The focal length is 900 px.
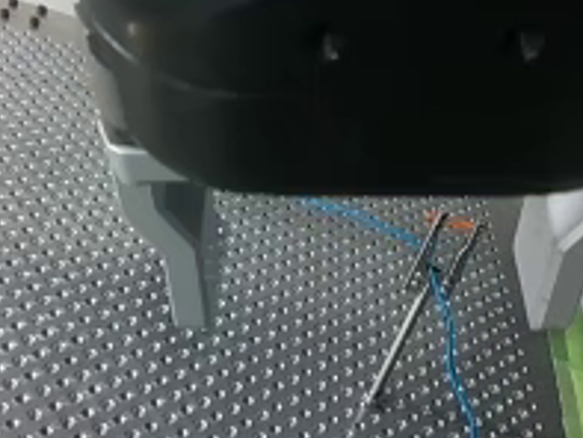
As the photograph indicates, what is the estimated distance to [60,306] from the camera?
0.62m

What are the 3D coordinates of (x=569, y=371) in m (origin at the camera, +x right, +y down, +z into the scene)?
(0.227, 0.124, 0.726)

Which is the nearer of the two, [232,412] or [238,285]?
[232,412]

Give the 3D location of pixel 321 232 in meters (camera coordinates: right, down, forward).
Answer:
(0.026, 0.012, 0.785)

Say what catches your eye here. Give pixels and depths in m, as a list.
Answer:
- thin metal post (403, 329): 0.595 m

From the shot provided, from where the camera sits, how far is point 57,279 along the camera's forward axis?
2.111ft

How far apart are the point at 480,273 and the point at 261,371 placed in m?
0.27

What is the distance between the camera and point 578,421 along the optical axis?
0.68 metres

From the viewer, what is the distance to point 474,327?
2.425 ft

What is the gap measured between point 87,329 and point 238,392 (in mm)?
111

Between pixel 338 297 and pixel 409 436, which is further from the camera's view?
pixel 338 297

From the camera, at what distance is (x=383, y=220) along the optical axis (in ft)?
2.72

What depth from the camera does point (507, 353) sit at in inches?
28.43

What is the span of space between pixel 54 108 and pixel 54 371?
320 mm

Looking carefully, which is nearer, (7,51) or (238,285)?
(238,285)

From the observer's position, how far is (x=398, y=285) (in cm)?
75.4

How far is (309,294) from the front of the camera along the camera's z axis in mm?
711

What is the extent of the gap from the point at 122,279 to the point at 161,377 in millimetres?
97
